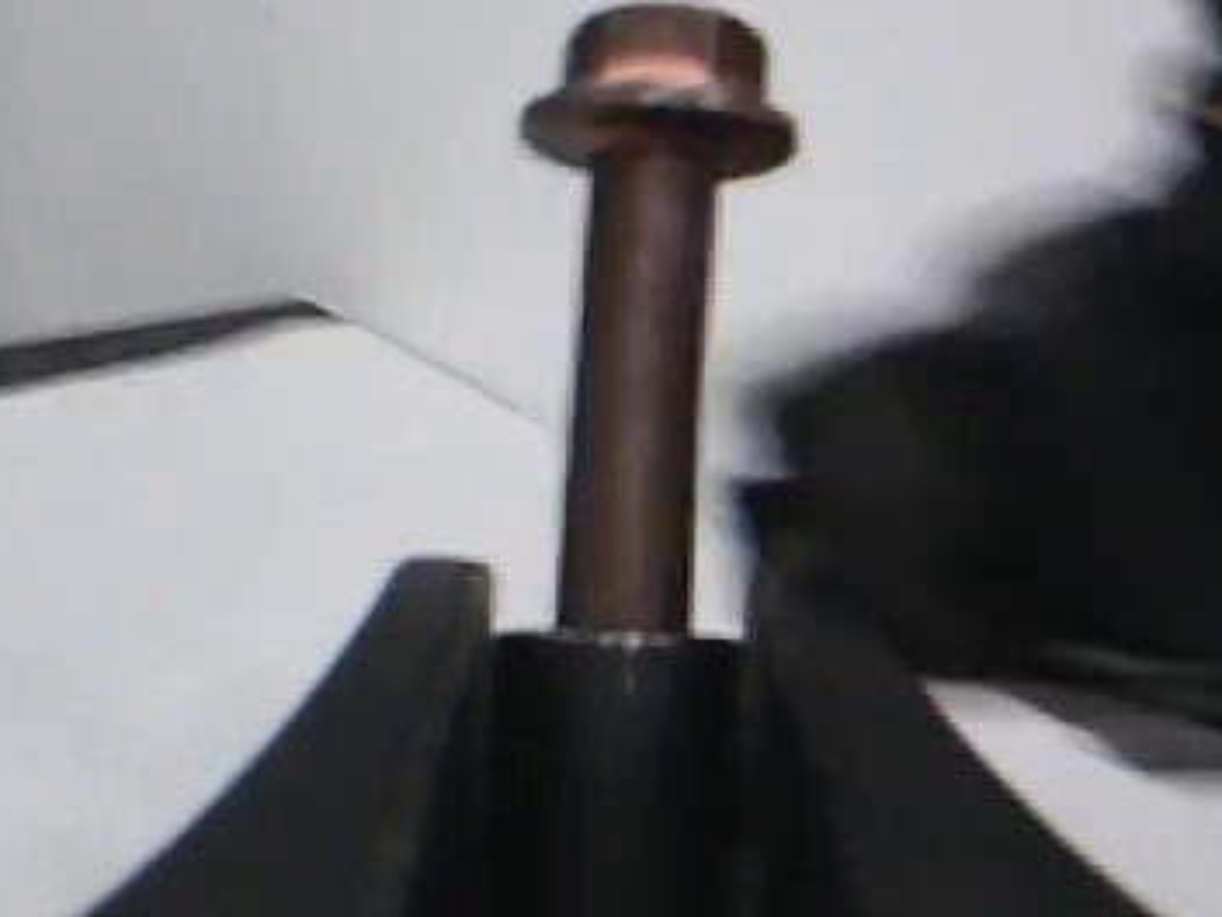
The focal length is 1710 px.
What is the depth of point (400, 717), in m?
0.092
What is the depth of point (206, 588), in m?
0.596
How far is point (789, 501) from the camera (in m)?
0.131
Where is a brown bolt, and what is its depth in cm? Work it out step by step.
Position in the image: (657, 105)
Edges: (657, 5), (657, 630)
Size in pixels = 630 - 5 = 625 px
True size ≈ 4.4 cm
Distance = focal length · true size / size in pixels = 1710 · 4.4 / 625 = 12.0 cm
